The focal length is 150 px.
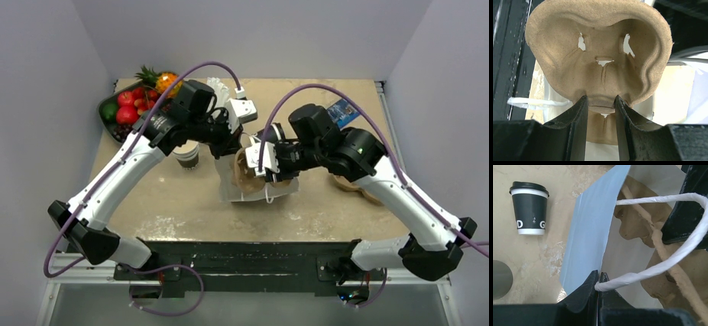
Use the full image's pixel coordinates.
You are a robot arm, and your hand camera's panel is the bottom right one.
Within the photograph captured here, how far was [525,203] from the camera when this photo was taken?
1.203 ft

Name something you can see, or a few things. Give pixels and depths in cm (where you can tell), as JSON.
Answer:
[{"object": "white paper bag", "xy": [585, 232]}, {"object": "desk", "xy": [502, 244], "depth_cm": 43.0}, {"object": "takeout coffee", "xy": [529, 208], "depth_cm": 37.0}]

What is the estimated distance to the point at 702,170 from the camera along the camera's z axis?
0.104 m

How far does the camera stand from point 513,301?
1.356 feet

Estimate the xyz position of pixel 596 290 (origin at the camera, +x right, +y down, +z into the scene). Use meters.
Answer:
(-0.003, 0.029, 0.098)

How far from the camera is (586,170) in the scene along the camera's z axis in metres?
0.466

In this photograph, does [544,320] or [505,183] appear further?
[505,183]

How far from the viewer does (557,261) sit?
43.1 centimetres

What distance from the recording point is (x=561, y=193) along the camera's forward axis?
45.4 cm

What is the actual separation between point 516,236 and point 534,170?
20.1 cm

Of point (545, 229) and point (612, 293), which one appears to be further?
point (545, 229)

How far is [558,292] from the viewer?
0.421 meters

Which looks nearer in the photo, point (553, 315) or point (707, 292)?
point (553, 315)

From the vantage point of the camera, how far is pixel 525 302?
41.4 centimetres

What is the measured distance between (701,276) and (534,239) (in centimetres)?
40.6

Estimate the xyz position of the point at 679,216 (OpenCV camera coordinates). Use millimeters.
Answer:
(64, -23, 121)

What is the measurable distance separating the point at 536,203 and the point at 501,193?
15.2 cm

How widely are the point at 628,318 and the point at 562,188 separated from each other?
0.477 metres
